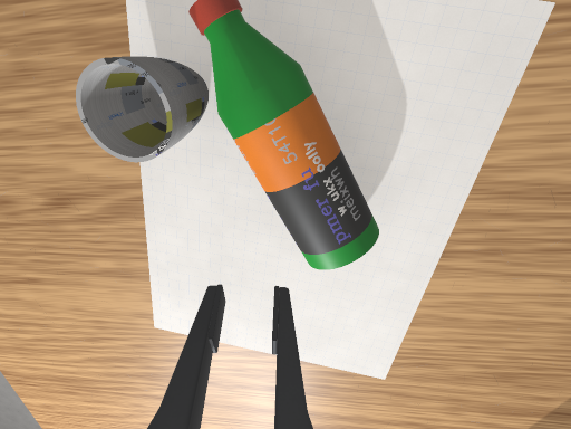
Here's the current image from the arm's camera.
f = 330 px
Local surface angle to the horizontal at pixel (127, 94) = 84 degrees
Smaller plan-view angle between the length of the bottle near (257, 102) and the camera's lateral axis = 61 degrees
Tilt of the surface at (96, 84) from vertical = 1 degree
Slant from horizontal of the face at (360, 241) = 39 degrees
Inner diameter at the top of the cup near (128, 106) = 5.1 cm
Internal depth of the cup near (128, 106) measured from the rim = 7.9 cm
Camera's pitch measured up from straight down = 29 degrees
